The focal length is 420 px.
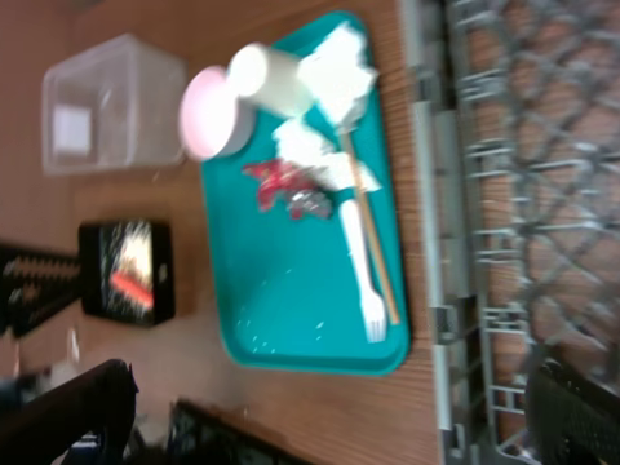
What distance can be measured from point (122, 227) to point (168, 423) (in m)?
0.356

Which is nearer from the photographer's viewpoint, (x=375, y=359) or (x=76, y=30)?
(x=375, y=359)

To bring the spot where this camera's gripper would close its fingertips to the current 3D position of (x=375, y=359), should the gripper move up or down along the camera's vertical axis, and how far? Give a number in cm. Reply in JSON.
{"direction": "down", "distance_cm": 10.8}

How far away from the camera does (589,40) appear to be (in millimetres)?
322

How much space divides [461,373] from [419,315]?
0.107 meters

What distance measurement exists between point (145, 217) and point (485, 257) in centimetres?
60.6

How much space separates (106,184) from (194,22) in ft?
1.253

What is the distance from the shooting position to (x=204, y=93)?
0.578 m

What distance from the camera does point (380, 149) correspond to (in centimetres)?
44.4

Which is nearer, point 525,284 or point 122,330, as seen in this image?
point 525,284

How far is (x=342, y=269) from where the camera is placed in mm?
492

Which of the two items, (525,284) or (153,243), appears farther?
(153,243)

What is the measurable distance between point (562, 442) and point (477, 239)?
1.036 ft

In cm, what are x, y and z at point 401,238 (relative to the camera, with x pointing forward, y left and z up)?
(44.7, -9.8, -0.6)

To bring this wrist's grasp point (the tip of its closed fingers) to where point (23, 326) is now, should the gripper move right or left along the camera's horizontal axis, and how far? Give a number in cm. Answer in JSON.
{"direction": "left", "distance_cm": 26.8}

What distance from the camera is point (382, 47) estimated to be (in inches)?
17.85

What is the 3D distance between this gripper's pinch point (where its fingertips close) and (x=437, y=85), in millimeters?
304

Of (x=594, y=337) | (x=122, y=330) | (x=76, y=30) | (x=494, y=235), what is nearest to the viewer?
(x=594, y=337)

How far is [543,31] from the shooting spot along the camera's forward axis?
1.137ft

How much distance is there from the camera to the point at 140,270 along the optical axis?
739 mm

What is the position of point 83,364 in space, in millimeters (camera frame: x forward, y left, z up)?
(957, 506, -296)

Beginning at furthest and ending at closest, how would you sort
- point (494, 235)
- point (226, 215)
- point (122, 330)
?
point (122, 330), point (226, 215), point (494, 235)

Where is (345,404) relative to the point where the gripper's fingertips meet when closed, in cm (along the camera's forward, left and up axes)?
(40.9, -3.9, -17.3)

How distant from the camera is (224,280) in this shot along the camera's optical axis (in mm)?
622

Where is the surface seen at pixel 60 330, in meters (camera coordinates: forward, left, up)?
(0.991, 0.576, -0.225)

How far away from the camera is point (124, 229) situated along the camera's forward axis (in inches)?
30.39

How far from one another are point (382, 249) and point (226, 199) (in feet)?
0.887
